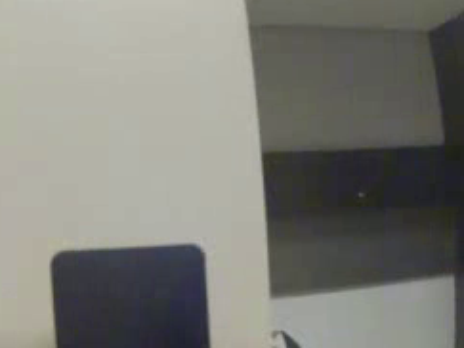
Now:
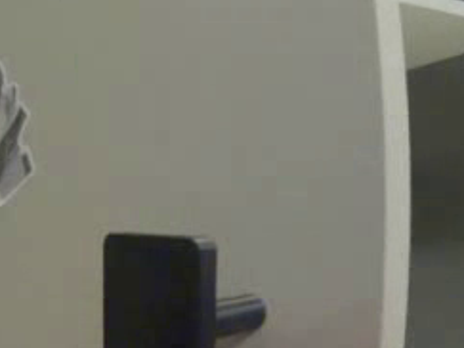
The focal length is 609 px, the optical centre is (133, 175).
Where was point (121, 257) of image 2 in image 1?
moved
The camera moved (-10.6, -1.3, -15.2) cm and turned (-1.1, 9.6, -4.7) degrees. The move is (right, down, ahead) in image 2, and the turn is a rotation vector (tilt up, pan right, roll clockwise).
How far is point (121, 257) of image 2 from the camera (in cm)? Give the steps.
Match in image 1: it moved, so can't triangulate
Estimated depth ≈ 14.4 cm
